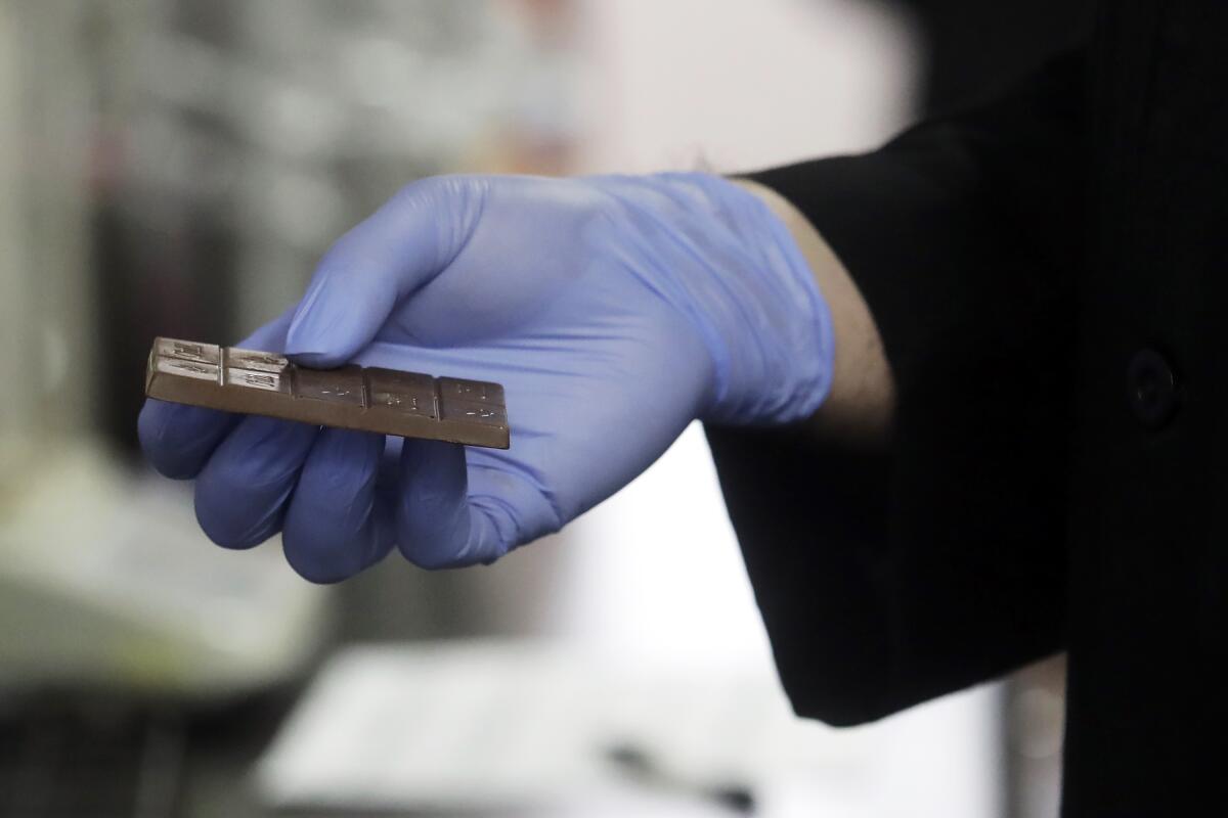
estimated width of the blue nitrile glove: 4 in
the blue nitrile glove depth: 21 in
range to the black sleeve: 22 in
